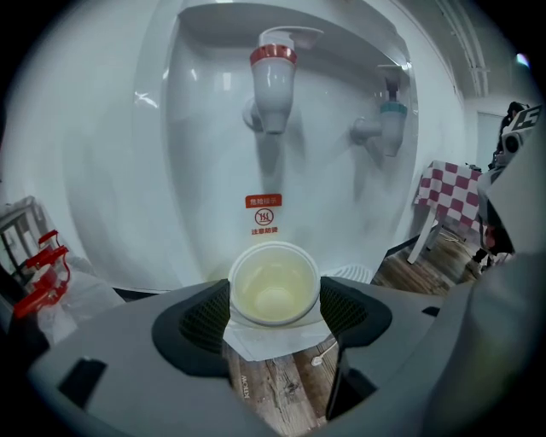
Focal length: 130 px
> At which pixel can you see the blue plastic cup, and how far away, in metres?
There isn't a blue plastic cup in this view.
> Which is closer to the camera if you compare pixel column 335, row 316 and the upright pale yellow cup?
The closer one is pixel column 335, row 316.
